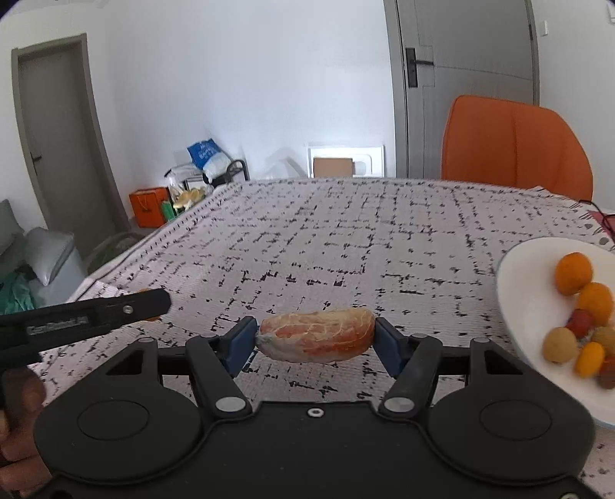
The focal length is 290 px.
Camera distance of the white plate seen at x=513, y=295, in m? around 0.172 m
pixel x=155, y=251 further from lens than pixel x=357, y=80 no
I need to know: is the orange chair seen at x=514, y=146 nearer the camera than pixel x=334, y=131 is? yes
